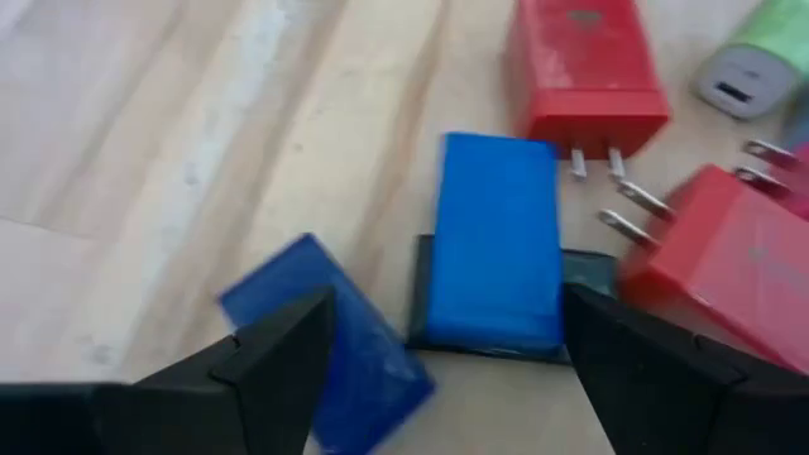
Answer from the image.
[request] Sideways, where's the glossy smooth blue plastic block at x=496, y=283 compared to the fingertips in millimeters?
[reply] 12 mm right.
